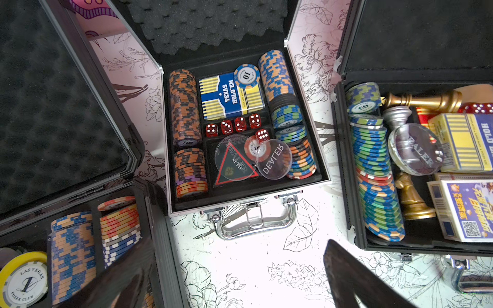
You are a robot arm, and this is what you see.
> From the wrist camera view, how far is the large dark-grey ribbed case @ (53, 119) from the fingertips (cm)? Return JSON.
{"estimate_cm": 24.1}
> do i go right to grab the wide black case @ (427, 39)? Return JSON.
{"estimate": true}
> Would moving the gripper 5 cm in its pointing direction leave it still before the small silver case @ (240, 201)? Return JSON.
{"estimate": true}
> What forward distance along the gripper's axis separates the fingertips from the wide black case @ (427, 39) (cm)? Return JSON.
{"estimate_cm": 19.4}
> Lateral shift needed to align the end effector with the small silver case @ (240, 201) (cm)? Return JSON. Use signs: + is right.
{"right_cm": 0.2}
